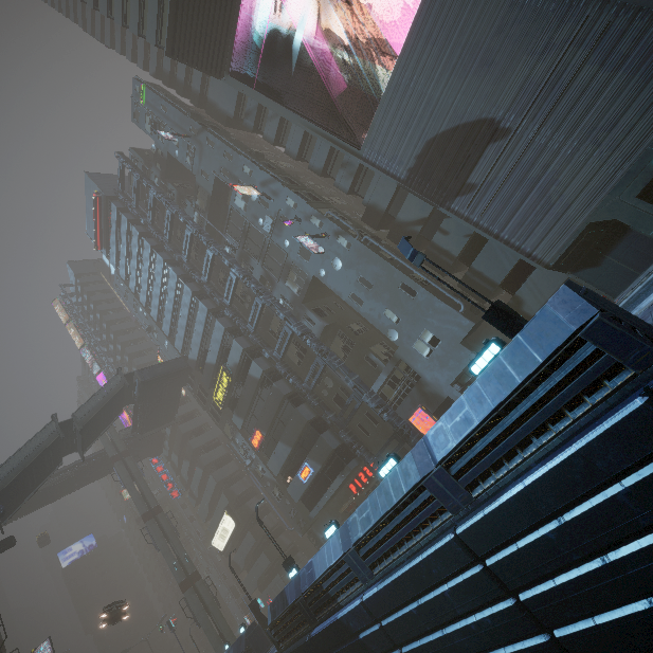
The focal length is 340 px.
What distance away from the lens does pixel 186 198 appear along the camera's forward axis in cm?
3659

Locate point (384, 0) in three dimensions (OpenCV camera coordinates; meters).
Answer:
(6.09, -34.15, 35.47)

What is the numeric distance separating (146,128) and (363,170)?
29.5 m

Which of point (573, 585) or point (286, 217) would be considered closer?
point (573, 585)

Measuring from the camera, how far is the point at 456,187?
1756cm

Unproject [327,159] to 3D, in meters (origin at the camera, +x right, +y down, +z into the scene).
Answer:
(0.08, -12.79, 25.87)

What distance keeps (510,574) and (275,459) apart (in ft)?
84.5

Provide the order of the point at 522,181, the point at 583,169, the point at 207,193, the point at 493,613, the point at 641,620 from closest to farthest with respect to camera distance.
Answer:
the point at 641,620 < the point at 493,613 < the point at 583,169 < the point at 522,181 < the point at 207,193

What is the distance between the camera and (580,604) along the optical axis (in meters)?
7.57

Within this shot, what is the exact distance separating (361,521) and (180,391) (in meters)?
37.0

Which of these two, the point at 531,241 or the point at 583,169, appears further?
the point at 531,241

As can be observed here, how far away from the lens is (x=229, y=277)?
104 ft

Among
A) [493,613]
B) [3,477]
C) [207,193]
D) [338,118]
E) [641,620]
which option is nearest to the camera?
[641,620]

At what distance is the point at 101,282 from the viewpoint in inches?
2667

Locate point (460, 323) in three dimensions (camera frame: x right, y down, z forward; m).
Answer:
(8.13, -0.20, 20.58)

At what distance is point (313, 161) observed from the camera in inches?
1044

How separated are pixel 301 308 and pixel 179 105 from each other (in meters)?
26.9

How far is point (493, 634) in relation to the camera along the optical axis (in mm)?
9207

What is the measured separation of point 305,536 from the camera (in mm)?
45244

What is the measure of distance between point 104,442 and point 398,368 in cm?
4293

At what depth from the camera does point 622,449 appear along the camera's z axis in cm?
642

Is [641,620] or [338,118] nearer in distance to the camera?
[641,620]

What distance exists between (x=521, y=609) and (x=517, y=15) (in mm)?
21409
